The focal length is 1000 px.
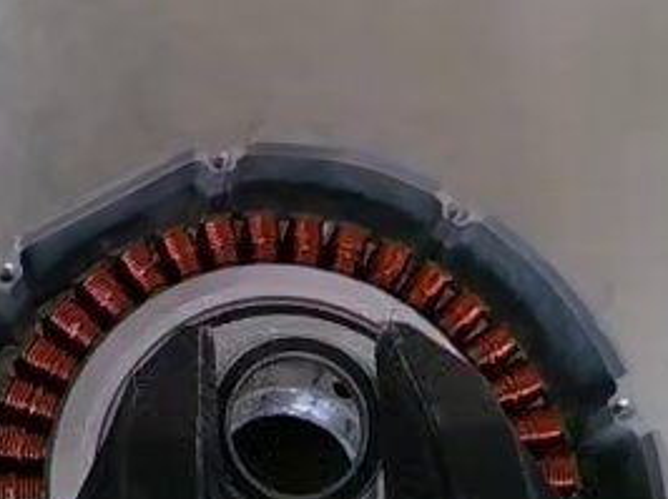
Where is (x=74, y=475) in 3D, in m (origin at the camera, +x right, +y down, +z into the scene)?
(-0.027, 0.024, 0.101)

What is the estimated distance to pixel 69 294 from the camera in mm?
120

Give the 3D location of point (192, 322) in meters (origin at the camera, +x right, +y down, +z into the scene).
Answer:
(-0.016, 0.008, 0.110)

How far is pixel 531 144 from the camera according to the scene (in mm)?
181

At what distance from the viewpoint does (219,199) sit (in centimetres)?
12.5

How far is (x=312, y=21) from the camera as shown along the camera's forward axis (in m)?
0.185

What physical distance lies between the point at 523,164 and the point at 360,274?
0.070 meters

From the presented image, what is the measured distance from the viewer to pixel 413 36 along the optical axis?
0.618 feet

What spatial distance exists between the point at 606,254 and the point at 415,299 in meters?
0.066

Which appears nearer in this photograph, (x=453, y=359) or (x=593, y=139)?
(x=453, y=359)

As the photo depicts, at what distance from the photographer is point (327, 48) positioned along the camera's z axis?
0.601ft

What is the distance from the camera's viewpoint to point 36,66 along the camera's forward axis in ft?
0.555

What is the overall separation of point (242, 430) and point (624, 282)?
0.285ft

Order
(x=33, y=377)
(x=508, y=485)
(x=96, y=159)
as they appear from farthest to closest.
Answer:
(x=96, y=159) → (x=33, y=377) → (x=508, y=485)

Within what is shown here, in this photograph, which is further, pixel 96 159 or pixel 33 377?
pixel 96 159

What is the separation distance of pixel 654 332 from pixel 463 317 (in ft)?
0.203

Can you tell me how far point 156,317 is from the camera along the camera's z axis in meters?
0.110

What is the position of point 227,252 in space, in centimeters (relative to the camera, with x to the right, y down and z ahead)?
(-1.3, 0.0, 11.5)

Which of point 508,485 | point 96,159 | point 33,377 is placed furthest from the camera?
point 96,159

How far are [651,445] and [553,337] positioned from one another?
0.018 metres

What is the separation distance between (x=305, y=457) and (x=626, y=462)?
0.129 feet

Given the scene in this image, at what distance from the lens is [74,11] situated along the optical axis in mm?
176

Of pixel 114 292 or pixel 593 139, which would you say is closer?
pixel 114 292
